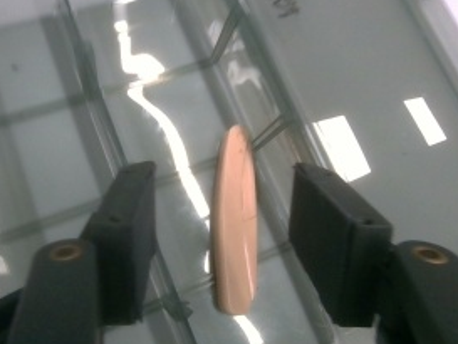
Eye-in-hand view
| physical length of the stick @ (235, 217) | 8.0 cm |
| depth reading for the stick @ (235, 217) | 15.5 cm |
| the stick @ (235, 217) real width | 2.1 cm |
